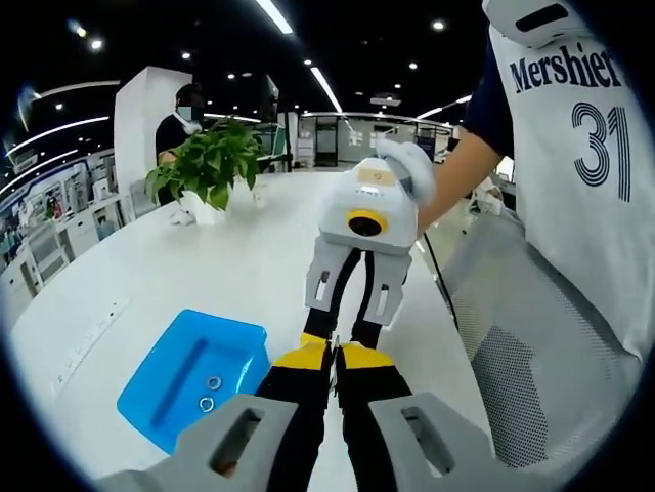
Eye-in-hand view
Of pixel x=246, y=72 and pixel x=388, y=157, the one sitting further away is pixel x=246, y=72.
The depth at pixel x=481, y=198 is 196 centimeters.
The range from the camera to pixel x=473, y=177 is 25 centimeters.
Pixel x=446, y=233 lies at roughly 254 centimeters from the camera.
Of the two, pixel x=210, y=397 and pixel x=165, y=174, the farther is pixel x=165, y=174.
